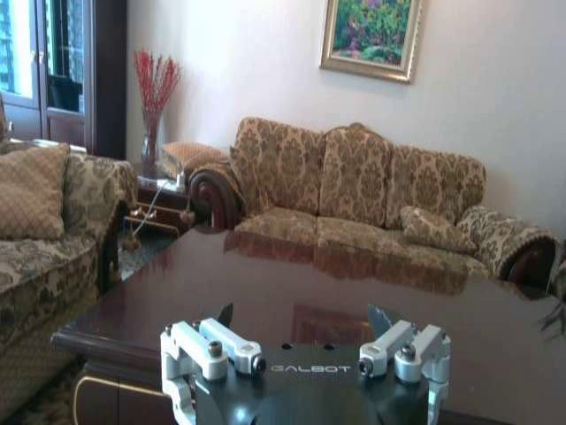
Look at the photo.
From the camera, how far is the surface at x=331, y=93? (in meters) 2.55 metres
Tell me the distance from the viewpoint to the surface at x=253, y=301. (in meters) 0.85 metres
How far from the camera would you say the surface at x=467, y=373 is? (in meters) 0.70 metres
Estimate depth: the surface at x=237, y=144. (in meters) 2.33 metres
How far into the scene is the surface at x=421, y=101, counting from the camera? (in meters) 2.49 metres
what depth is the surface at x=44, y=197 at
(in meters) 1.16 metres
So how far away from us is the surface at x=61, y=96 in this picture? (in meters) 2.41 metres
